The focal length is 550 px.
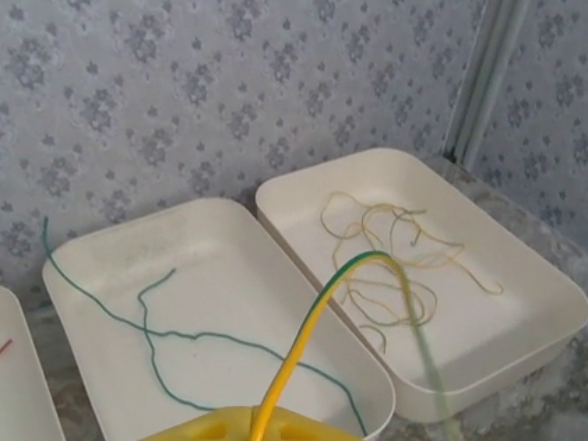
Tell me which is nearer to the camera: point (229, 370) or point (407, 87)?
point (229, 370)

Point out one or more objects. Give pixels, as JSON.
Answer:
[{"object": "thin cable", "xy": [313, 316]}]

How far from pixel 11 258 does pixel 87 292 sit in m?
0.095

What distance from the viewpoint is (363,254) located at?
27.99 inches

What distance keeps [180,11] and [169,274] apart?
317 mm

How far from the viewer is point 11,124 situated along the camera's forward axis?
0.510 m

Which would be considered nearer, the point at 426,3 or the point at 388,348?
the point at 388,348

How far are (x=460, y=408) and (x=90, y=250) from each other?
442 millimetres

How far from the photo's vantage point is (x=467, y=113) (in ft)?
3.075

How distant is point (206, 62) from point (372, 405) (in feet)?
1.312

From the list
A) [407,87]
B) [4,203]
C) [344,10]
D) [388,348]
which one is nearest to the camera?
[4,203]

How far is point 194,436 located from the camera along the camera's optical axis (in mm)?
77

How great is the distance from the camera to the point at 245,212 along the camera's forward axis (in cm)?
68.2

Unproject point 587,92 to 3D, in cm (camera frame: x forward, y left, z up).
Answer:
(79.0, -40.0, 17.5)

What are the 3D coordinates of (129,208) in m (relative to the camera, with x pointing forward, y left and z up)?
(0.654, 0.201, 0.014)

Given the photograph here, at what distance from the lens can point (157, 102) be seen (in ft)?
1.946

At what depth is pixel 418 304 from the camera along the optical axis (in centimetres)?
68.6

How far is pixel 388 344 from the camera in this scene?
2.086 ft
